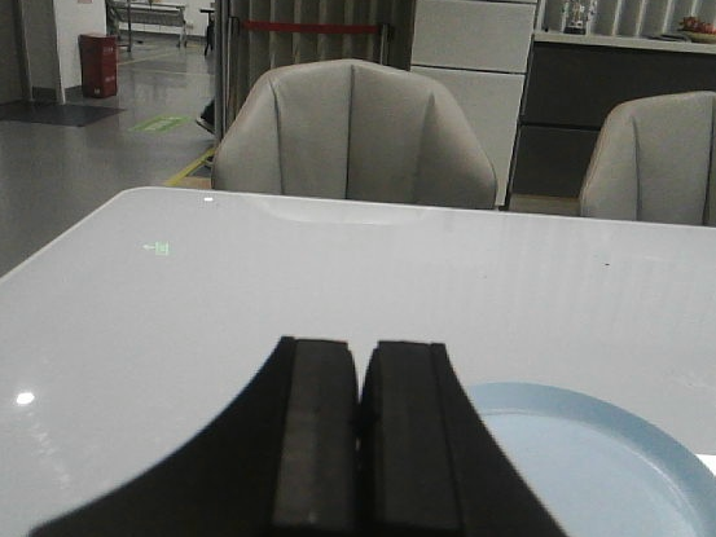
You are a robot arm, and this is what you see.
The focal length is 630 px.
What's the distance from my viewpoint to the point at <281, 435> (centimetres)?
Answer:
About 8.5 cm from the camera.
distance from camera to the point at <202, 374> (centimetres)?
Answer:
I'd say 47.2 cm.
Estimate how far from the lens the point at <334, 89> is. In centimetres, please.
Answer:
It's about 112.9 cm away.
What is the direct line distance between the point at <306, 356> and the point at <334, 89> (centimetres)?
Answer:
They're about 107.7 cm apart.
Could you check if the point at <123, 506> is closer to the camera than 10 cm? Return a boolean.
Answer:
true
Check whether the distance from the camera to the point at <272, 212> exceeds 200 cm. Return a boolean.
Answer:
false
